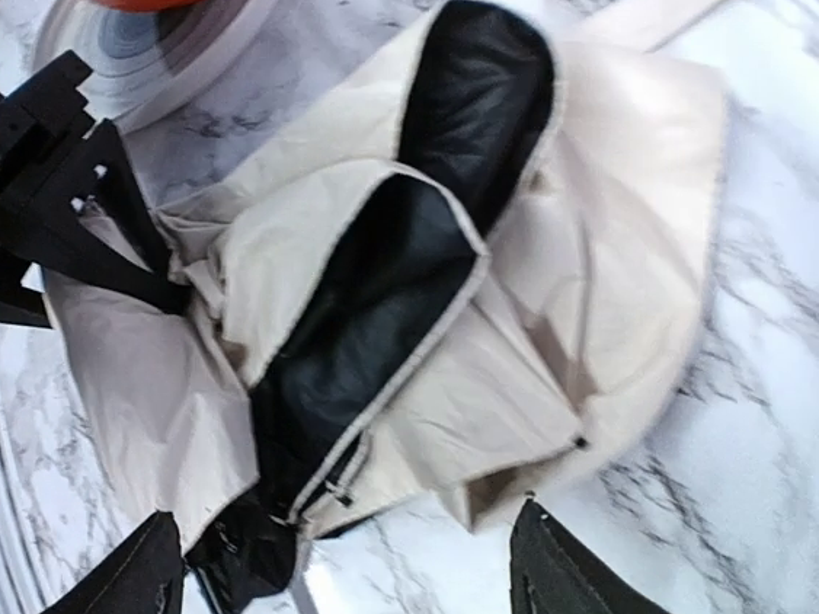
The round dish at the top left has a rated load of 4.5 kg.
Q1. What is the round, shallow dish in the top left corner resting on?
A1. The dish is resting on a white surface with grey marble veining.

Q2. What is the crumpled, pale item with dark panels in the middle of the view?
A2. It is a piece of fabric, beige with black sections.

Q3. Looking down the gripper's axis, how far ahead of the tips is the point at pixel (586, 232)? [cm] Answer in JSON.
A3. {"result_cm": 8.9}

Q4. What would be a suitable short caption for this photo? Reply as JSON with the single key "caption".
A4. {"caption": "A black gripper holds a crumpled beige and black piece of fabric on a marble-patterned surface"}

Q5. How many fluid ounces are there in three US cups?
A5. 24 US fluid ounces

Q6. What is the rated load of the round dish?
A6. The round dish has a rated load of 4.5 kg.

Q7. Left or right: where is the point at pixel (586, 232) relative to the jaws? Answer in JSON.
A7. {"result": "right"}

